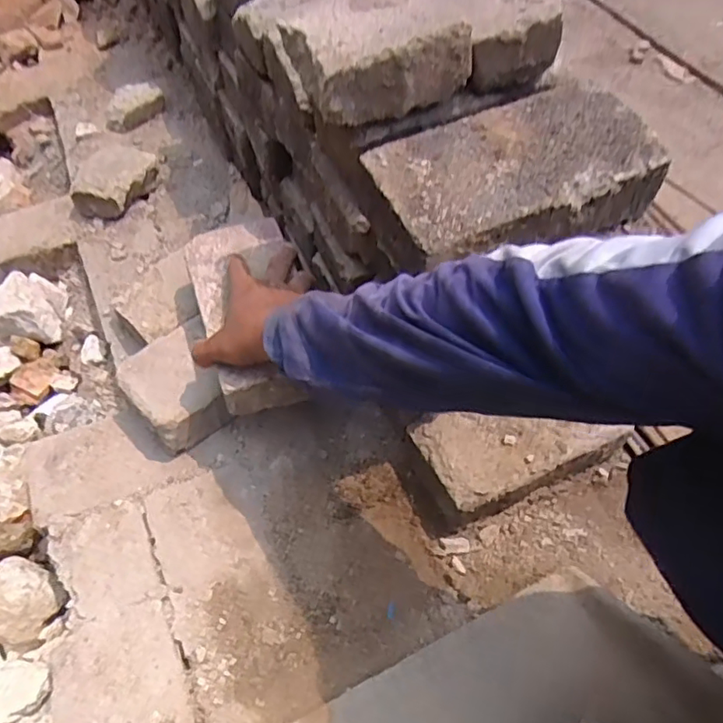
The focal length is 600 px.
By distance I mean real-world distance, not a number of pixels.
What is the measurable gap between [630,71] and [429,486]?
98.6cm

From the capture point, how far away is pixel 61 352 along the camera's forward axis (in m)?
0.824

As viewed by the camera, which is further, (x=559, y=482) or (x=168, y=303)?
(x=168, y=303)

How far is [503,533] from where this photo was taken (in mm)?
584

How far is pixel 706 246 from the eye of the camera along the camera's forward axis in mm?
224

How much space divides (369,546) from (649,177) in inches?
15.73

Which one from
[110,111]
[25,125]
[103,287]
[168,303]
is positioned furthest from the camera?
[25,125]

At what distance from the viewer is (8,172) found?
3.358 ft

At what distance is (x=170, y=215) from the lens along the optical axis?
877mm

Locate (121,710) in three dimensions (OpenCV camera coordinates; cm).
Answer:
(-19.8, 28.9, 49.4)

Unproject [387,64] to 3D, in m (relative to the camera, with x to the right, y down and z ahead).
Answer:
(0.018, -0.204, 0.411)

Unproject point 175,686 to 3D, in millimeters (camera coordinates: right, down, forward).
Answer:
(-157, 276, 507)

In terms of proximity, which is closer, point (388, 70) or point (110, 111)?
point (388, 70)

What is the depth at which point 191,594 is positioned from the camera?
1.806 ft

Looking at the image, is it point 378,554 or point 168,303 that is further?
point 168,303

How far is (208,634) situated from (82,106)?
94.3 cm

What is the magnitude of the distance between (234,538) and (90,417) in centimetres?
26.5

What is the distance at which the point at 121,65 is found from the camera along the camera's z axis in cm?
113.6

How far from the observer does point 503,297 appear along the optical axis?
1.030 ft

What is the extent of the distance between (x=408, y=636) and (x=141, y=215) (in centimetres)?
67.2

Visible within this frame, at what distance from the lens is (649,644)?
48.2cm

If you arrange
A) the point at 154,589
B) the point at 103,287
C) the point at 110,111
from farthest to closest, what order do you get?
the point at 110,111, the point at 103,287, the point at 154,589

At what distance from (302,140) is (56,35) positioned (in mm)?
898
